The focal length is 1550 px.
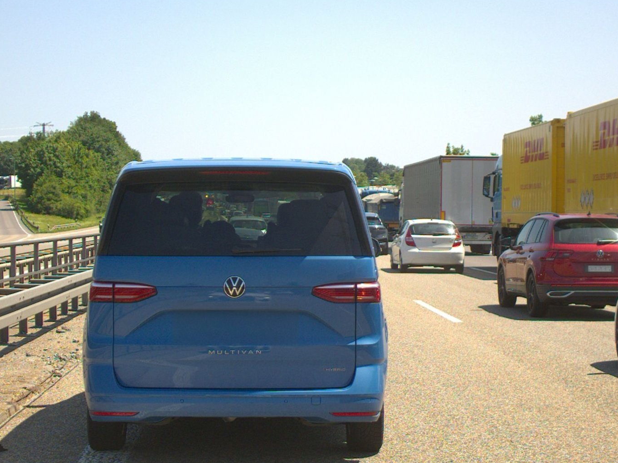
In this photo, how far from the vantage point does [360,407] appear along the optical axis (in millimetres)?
9122

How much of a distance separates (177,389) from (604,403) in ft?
16.0

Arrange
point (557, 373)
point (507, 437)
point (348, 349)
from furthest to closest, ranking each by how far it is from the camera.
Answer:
point (557, 373) → point (507, 437) → point (348, 349)

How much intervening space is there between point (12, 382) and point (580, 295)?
11995 mm

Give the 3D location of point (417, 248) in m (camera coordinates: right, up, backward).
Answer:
(2.97, -0.47, -42.43)

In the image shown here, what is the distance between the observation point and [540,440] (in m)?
10.7

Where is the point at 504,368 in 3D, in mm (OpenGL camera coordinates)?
(1961, -1357, -15581)

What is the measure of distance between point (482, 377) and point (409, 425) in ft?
11.7

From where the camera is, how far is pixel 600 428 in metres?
11.2

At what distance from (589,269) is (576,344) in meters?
4.83

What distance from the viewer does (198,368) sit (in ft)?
30.1

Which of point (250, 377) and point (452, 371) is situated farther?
point (452, 371)

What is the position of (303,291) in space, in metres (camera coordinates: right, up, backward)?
(-0.03, -0.36, -9.20)

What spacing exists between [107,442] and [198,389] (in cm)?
76

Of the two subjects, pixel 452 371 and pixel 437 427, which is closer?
pixel 437 427

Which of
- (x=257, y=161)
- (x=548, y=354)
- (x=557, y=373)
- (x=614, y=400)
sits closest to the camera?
(x=257, y=161)

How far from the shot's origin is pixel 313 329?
30.3 ft

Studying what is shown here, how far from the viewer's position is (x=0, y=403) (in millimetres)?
11837

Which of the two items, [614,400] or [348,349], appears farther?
[614,400]

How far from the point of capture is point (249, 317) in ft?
30.2

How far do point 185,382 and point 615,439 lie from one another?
3226mm

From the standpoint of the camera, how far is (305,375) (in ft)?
30.1

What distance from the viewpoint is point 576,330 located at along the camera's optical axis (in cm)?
2116
